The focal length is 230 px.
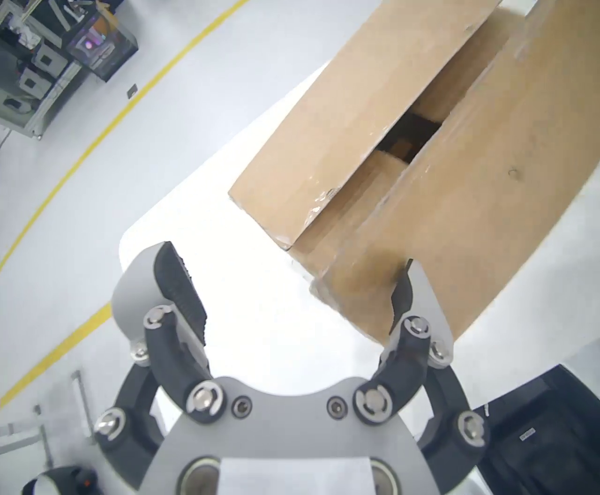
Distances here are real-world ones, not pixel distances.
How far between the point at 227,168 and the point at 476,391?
544mm

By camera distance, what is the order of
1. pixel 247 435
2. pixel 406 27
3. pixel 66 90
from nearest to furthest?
pixel 247 435
pixel 406 27
pixel 66 90

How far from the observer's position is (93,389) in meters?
1.255

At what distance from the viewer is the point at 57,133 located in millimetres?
2130

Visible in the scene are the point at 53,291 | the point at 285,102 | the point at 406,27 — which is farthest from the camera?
the point at 53,291

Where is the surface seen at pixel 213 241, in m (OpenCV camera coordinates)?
(-0.155, -0.016, 0.443)

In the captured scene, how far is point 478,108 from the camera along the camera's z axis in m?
0.114

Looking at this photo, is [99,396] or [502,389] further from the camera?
[99,396]

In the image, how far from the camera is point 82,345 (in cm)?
135.7

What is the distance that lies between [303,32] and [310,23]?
7.2 centimetres

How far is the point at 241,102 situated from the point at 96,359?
178.5 cm

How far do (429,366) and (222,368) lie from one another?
1.293 feet

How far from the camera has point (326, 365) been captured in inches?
13.11

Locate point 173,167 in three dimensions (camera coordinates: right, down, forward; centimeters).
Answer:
(-75.5, -52.6, 139.9)

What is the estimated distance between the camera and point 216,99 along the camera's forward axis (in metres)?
1.384

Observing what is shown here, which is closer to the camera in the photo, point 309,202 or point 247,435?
point 247,435

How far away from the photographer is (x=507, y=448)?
0.488 meters

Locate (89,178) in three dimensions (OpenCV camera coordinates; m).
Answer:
(-1.631, -0.575, 1.714)

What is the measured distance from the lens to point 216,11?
1590 millimetres

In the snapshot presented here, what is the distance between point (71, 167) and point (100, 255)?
1075 mm

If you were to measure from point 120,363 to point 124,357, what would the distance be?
0.048 meters

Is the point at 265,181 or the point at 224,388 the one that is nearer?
the point at 224,388

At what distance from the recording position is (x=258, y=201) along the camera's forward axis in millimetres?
221
